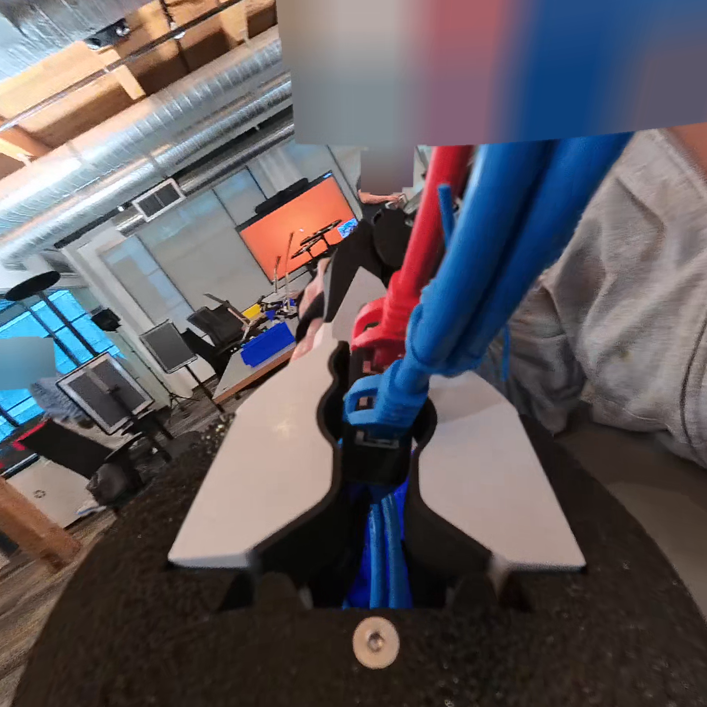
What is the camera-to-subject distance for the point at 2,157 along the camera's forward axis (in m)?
4.382

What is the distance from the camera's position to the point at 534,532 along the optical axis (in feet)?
0.210

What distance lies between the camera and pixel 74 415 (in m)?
4.515

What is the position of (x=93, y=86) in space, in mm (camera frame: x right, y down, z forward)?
(-2571, -2637, 4182)

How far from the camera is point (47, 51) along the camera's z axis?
7.427 ft

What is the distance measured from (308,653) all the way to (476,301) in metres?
0.055

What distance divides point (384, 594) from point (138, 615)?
82 millimetres

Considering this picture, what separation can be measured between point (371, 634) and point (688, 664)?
42mm

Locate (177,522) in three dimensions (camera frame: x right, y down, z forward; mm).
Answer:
(-31, 30, 68)

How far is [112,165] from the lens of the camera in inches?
170.92

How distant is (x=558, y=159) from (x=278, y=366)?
1.907 m

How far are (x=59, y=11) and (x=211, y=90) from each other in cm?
238.8

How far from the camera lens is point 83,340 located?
343.6 centimetres

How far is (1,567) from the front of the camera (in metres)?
4.017

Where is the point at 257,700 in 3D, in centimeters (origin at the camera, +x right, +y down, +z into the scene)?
(-1.1, 4.0, 4.3)

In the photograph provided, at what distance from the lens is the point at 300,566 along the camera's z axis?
0.225 feet

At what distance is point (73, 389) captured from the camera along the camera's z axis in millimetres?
1767
